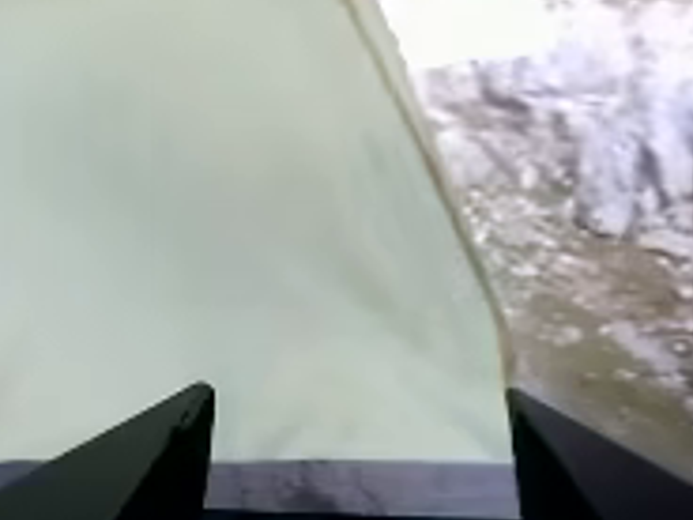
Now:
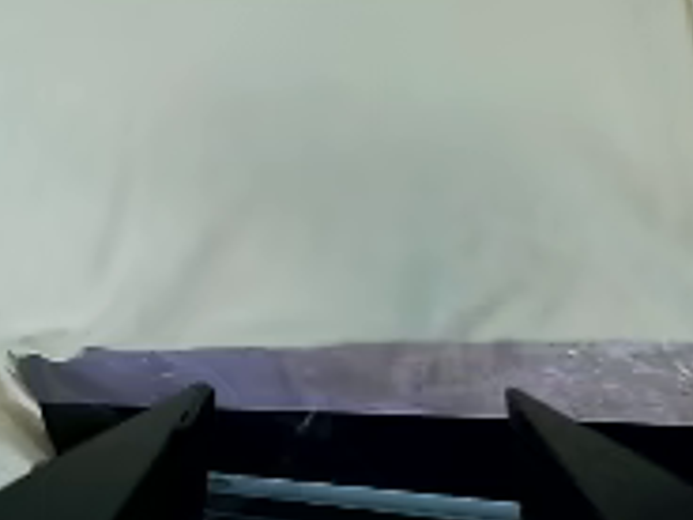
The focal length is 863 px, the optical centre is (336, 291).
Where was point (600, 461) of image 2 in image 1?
on the gripper
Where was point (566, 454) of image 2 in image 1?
on the gripper
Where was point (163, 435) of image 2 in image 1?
on the gripper
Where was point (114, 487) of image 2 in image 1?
on the gripper
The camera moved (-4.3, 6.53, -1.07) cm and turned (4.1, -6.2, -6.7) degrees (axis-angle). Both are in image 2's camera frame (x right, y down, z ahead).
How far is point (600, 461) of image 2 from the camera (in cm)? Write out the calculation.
Same point in image 1: it moves with the camera, so can't triangulate
Estimated depth ≈ 15.6 cm
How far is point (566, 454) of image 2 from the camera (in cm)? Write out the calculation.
Same point in image 1: it moves with the camera, so can't triangulate
Estimated depth ≈ 16.1 cm
